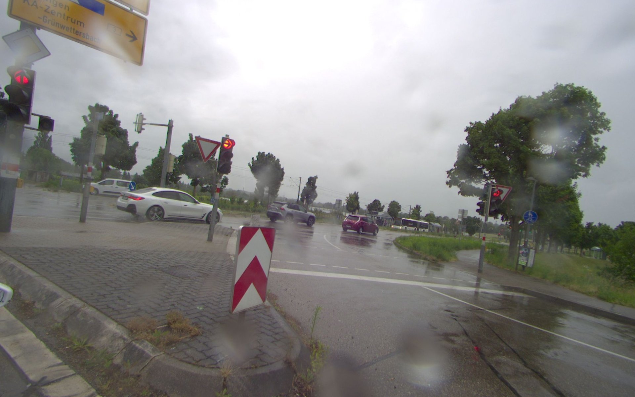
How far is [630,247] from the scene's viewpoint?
58.0ft

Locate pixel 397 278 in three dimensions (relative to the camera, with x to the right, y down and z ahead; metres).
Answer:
(2.26, 1.95, 9.36)

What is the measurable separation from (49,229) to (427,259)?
48.0 feet

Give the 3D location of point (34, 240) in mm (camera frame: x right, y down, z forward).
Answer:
(-5872, 656, 6746)

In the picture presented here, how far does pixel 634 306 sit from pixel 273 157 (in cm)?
4608

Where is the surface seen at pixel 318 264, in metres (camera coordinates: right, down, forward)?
(-0.02, 1.62, 9.56)

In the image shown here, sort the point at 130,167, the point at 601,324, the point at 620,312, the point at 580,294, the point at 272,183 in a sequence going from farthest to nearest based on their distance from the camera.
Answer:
the point at 272,183
the point at 130,167
the point at 580,294
the point at 620,312
the point at 601,324

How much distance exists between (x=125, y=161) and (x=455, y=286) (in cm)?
3933

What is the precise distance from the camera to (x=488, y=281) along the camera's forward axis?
38.9 ft

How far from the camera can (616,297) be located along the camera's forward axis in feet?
34.5

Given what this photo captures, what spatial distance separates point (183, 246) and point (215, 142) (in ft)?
11.2

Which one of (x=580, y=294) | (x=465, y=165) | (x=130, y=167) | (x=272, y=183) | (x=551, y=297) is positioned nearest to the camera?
(x=551, y=297)

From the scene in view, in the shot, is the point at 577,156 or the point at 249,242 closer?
the point at 249,242

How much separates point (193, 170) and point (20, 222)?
35.4 m

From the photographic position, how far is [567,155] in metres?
16.1

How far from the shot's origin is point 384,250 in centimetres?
1749

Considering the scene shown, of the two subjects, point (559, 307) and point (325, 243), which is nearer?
point (559, 307)

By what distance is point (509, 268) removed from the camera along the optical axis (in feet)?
55.8

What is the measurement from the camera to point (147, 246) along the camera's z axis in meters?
7.94

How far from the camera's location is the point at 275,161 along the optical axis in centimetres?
5094

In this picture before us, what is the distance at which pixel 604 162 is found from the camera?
17.2 metres

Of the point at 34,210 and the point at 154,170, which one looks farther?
the point at 154,170

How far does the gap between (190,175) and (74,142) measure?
1255cm
